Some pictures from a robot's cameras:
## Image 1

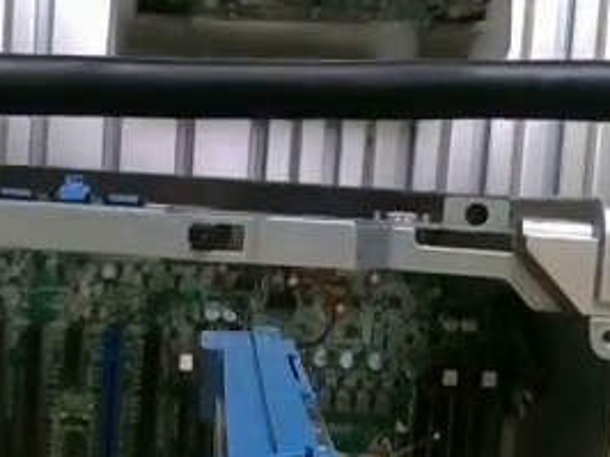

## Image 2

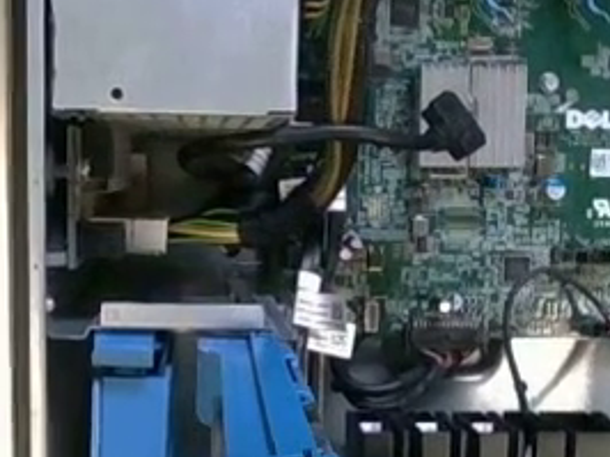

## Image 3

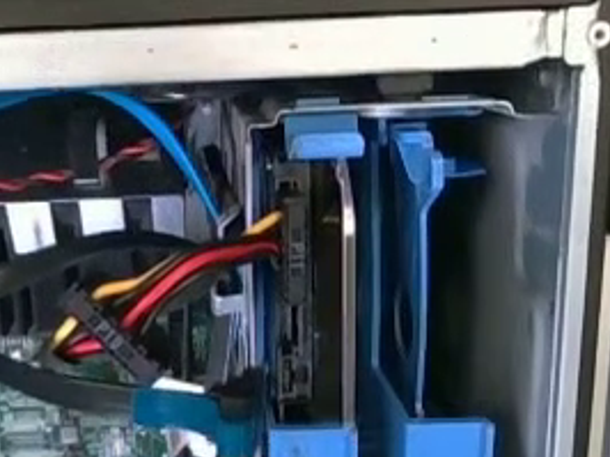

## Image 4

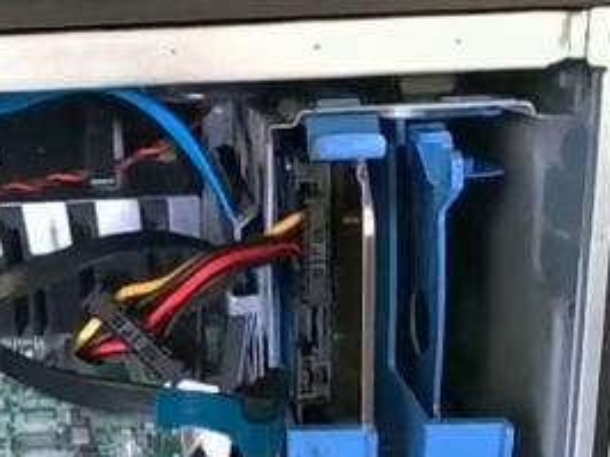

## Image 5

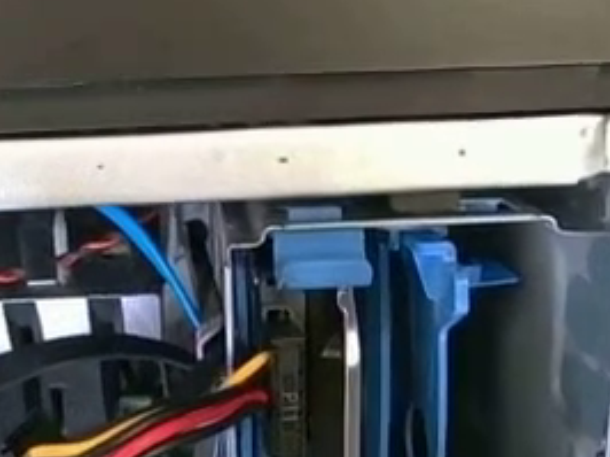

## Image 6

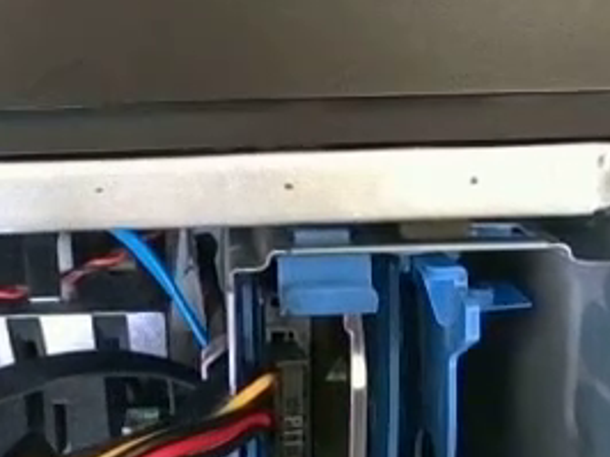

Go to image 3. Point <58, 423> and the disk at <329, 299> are 184 mm apart.
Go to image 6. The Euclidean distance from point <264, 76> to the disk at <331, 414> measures 67 mm.
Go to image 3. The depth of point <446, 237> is 272 mm.
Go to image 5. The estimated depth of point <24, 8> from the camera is 131 mm.
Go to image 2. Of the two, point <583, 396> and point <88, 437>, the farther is point <583, 396>.
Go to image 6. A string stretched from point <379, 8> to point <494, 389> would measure 120 mm.
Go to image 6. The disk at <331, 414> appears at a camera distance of 167 mm.
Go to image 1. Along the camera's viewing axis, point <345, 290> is 481 mm out.
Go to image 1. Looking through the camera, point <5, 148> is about 472 mm away.
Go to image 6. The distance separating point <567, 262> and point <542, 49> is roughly 67 mm.
